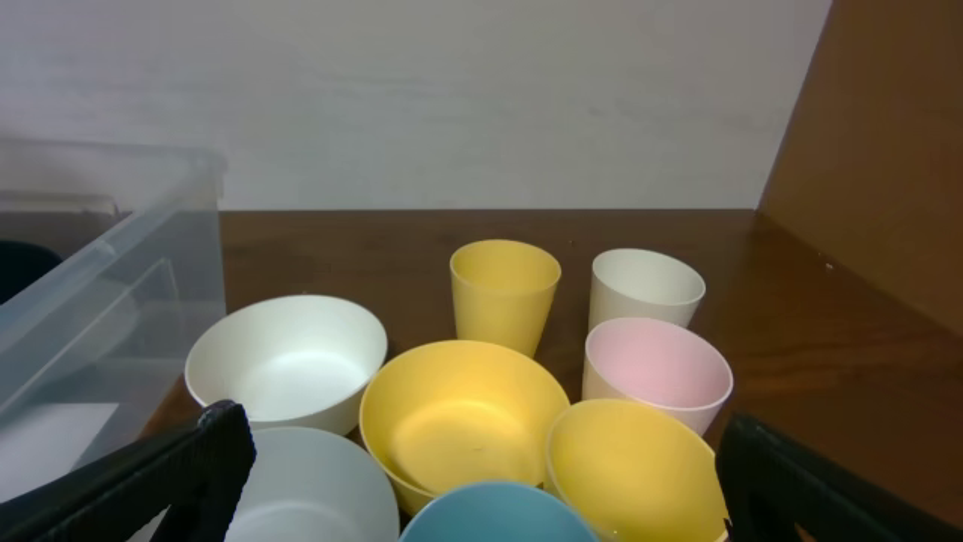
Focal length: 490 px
Operator: If the pink cup at (653,363) and the light blue cup at (492,511) exchange spots in this image, where does the pink cup at (653,363) sit relative to the light blue cup at (492,511), left or right?
Robot: left
Operator: Suppose the robot is aiming for the pink cup at (653,363) but is positioned above the light blue cup at (492,511) by mistake. To fix this, should it move right or left?
Robot: right
